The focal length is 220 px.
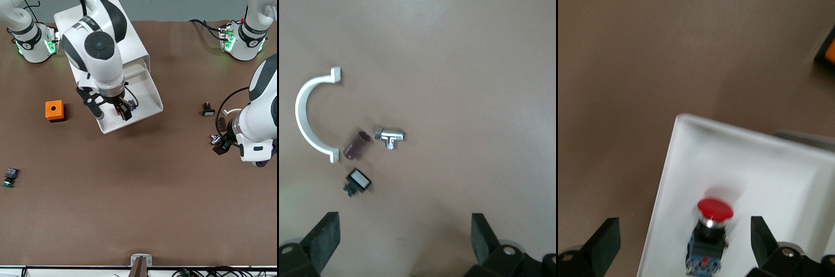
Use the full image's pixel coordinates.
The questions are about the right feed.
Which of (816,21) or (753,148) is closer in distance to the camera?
(753,148)

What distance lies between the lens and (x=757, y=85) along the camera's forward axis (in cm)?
38.4

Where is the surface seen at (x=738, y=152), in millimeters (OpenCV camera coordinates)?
(45, 15, 240)

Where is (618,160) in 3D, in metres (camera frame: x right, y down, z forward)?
(-0.138, 0.039, 0.397)

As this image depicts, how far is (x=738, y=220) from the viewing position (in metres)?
0.258

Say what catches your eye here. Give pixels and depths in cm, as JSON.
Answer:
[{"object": "red button", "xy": [713, 233], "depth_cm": 23.4}]

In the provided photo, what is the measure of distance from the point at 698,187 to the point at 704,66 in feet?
0.718

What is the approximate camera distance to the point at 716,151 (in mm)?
240

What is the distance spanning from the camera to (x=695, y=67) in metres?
0.376

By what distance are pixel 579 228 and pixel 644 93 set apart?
0.281 metres

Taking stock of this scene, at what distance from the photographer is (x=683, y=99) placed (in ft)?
1.261

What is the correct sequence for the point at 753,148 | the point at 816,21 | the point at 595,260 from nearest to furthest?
1. the point at 595,260
2. the point at 753,148
3. the point at 816,21

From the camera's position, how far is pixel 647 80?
37.7cm

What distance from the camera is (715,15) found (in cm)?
36.4

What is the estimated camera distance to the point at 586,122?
1.263ft

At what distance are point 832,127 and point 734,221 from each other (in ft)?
0.894

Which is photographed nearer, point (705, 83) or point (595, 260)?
point (595, 260)

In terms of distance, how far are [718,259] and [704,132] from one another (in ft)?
0.452
